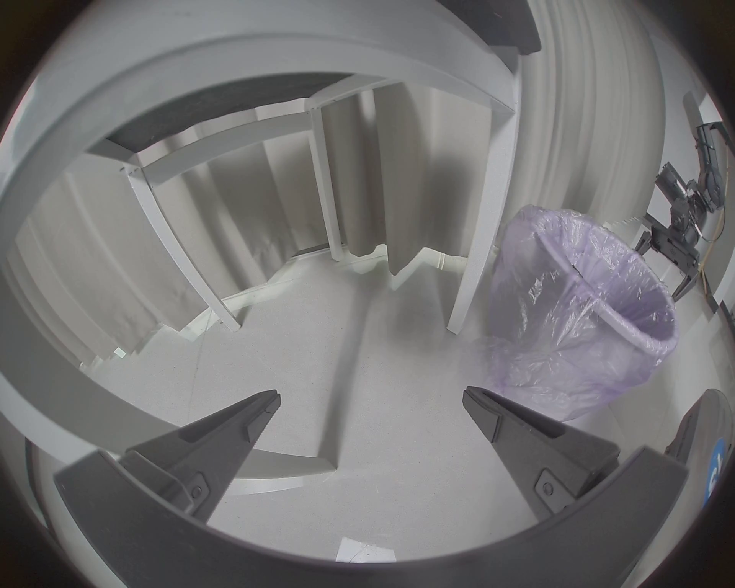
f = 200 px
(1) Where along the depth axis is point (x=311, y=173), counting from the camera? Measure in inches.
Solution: 17.0 inches
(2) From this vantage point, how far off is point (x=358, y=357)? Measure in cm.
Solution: 35.5 centimetres
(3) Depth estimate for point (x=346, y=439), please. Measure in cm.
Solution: 25.7 centimetres
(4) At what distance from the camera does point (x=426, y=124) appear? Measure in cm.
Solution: 30.0 centimetres
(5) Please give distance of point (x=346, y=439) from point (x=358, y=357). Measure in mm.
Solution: 143 millimetres
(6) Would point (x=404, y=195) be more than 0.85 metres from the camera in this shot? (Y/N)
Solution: N
